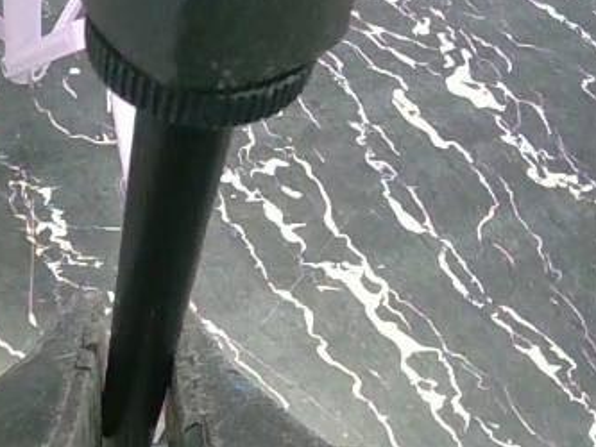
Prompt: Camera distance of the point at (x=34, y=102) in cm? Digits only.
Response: 42.7

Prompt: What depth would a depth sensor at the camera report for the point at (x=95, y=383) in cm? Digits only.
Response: 10.3

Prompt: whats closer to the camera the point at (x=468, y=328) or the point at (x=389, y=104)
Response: point at (x=468, y=328)

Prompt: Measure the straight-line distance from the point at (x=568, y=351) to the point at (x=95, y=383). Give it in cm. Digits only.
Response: 35.5

